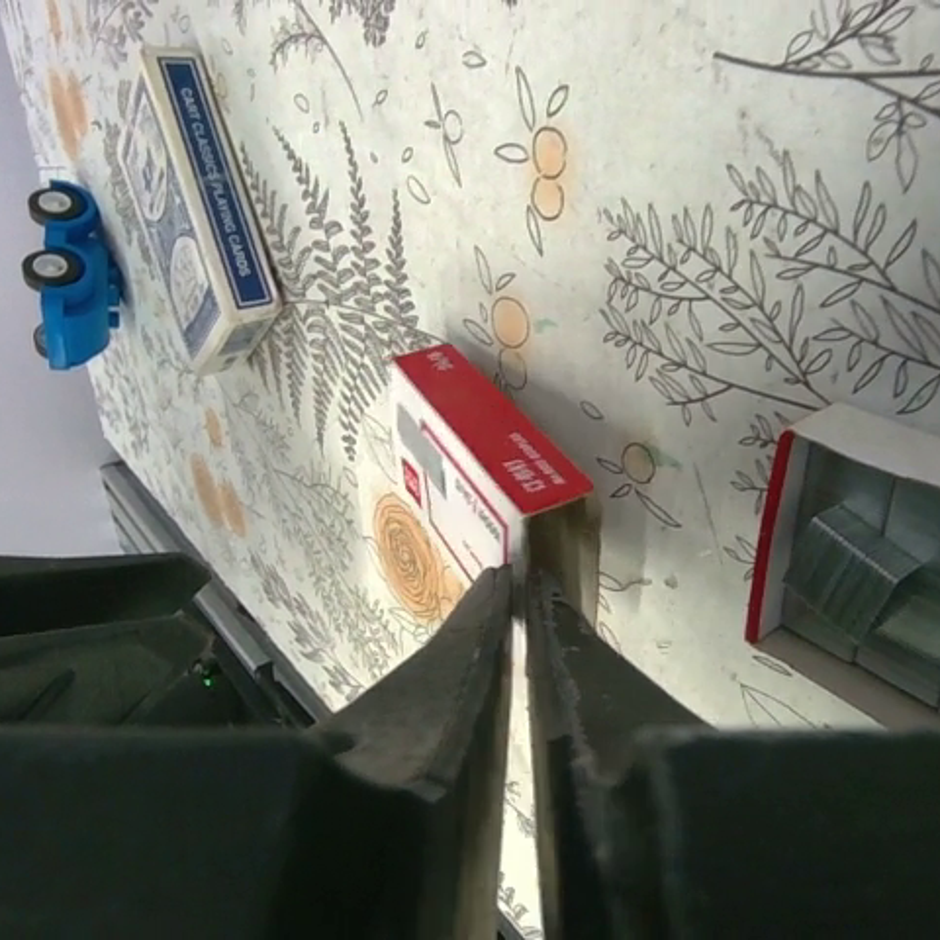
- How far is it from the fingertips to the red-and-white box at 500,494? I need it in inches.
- about 0.6 inches
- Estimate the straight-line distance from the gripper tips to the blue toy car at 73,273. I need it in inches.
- about 14.3 inches
